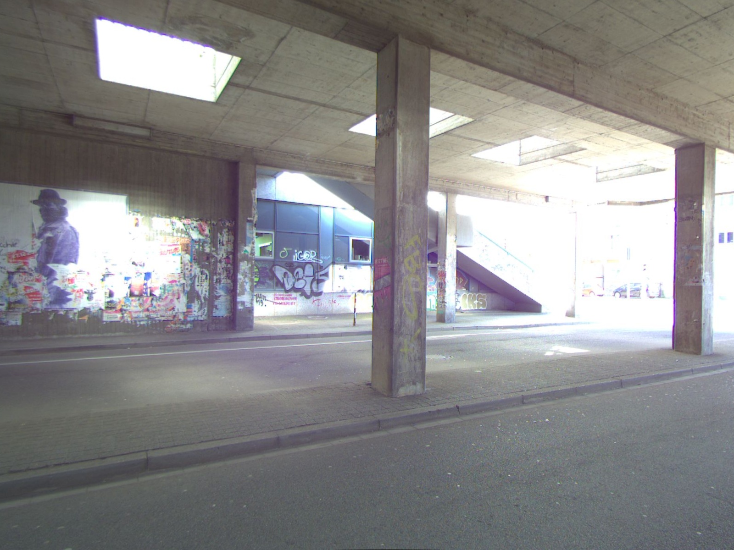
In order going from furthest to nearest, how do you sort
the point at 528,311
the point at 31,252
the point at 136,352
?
the point at 528,311
the point at 31,252
the point at 136,352

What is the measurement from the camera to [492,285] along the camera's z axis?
21.3m

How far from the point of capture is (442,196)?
625 inches

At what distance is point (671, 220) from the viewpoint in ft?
29.9

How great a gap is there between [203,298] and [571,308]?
14940mm

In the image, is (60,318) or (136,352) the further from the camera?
(60,318)

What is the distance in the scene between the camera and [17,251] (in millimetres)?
10422

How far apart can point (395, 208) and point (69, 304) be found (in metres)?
9.27

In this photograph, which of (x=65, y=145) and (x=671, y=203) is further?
(x=65, y=145)

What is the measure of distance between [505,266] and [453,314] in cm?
403

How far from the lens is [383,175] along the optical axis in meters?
5.37

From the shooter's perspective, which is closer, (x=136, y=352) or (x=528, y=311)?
(x=136, y=352)

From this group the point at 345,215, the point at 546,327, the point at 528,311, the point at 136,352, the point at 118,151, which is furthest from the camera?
the point at 528,311

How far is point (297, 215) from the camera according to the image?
17098 millimetres

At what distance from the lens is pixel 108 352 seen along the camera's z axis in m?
9.00

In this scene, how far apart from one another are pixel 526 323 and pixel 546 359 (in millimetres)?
9060

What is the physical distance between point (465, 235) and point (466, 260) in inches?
102

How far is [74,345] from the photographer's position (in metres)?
9.88

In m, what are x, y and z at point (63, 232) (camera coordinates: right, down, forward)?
(-6.95, -0.94, 10.81)

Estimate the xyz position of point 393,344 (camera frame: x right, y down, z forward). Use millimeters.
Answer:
(313, 779, 5207)

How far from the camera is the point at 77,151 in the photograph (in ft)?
35.8

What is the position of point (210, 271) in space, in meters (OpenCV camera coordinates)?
(-4.15, -0.08, 12.30)

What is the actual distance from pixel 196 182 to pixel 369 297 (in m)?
8.39
